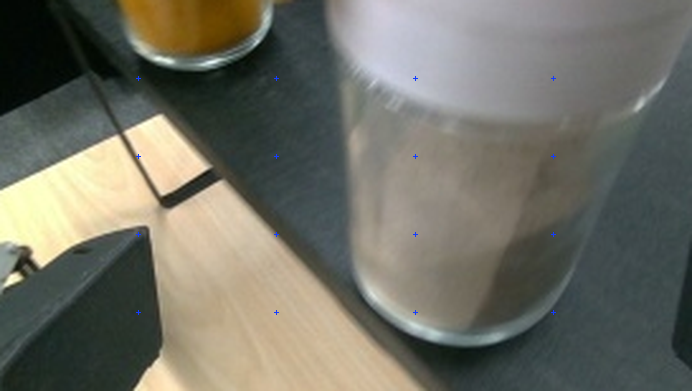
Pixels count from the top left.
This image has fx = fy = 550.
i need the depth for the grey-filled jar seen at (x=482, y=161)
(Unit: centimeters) 10.1
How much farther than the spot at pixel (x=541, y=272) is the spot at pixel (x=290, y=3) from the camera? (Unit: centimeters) 13.7
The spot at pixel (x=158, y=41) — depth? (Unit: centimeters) 21.9
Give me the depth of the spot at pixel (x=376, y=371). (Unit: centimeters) 35.6
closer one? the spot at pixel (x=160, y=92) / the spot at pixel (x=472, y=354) spot at pixel (x=472, y=354)
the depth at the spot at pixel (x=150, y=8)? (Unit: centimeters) 20.9
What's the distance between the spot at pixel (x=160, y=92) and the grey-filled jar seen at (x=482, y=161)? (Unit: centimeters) 16.0
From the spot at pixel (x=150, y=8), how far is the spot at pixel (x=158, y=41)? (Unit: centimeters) 1.4
